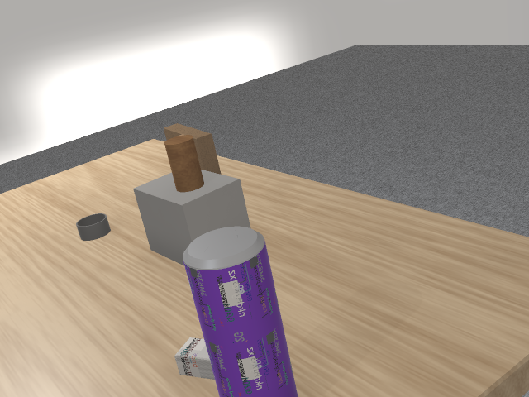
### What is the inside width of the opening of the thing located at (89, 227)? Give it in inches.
1.4

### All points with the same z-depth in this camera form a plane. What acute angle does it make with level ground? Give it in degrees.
69

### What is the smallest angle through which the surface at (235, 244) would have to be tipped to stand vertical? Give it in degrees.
90

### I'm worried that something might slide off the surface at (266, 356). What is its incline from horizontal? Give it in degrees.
90

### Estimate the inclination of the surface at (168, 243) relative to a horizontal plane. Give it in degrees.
90

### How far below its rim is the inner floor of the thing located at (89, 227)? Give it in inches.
0.6

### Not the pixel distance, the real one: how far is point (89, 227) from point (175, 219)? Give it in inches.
7.5

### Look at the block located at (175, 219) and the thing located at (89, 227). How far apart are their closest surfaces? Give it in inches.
3.9

